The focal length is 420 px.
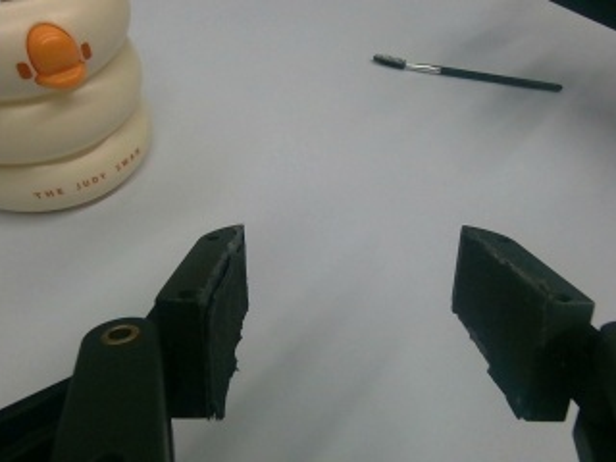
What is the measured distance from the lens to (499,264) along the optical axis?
8.3 centimetres

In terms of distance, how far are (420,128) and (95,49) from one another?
21.3 centimetres

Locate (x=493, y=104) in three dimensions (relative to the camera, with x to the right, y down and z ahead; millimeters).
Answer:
(149, -101, 330)

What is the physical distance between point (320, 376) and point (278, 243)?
0.07 m

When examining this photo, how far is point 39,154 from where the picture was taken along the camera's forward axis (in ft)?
0.58

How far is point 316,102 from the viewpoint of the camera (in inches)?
11.69

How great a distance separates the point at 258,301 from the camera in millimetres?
202

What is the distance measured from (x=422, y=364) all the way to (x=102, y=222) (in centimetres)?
17.3

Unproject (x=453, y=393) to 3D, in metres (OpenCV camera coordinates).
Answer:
(0.067, 0.075, 0.190)

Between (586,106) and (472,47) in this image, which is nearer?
(586,106)

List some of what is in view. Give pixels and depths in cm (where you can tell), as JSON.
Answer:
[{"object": "brush", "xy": [472, 76], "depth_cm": 34.5}, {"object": "lowest ring", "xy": [27, 106]}]

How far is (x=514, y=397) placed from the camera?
7.7cm

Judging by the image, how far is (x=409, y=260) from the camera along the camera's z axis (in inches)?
9.03

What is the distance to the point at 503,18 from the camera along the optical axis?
0.42 meters

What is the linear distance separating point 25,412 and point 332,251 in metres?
0.17

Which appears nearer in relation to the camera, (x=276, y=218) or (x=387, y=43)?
(x=276, y=218)

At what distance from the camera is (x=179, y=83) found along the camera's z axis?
0.942ft

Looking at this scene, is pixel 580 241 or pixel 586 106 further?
pixel 586 106
